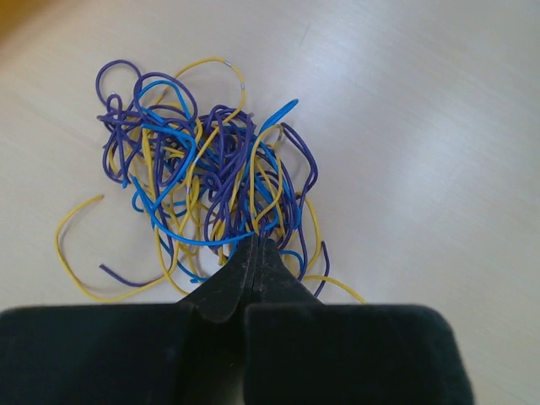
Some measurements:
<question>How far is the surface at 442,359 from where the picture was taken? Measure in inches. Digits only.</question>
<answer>1.2</answer>
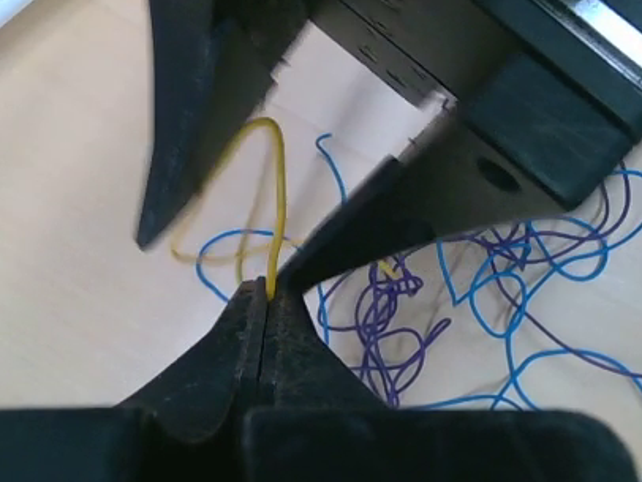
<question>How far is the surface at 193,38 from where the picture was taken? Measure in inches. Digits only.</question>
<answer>4.5</answer>
